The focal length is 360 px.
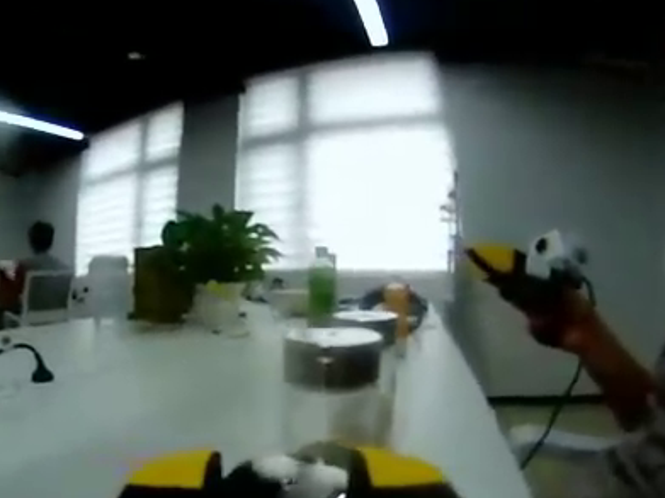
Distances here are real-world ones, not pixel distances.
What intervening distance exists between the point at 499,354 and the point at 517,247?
748 mm

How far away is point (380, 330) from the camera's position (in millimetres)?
258

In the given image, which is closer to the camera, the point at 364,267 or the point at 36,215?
the point at 364,267

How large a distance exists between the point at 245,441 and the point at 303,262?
7.938 feet

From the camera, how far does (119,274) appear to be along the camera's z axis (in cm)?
89.9

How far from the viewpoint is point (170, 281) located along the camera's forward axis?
102.3 cm

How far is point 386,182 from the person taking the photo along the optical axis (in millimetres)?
2562

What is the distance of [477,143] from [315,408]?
2.599 m

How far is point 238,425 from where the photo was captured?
317 mm

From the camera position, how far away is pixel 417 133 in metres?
2.513

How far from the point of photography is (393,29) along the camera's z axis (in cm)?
256.2

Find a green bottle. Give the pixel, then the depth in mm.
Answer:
[322,282], 753 mm

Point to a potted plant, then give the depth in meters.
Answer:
(216, 259), 0.985 meters

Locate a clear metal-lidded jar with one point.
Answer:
(330, 386)

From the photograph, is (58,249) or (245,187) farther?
(58,249)

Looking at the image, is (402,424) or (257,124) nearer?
(402,424)

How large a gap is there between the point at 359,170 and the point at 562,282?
92.07 inches

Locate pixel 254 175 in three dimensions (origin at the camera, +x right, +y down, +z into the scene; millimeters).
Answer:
(-641, -624, 2888)

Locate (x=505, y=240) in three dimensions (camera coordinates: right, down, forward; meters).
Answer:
(1.212, -0.090, 2.268)

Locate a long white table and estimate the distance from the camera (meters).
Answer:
(126, 403), 0.339 meters

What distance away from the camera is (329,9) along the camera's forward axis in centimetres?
238.3
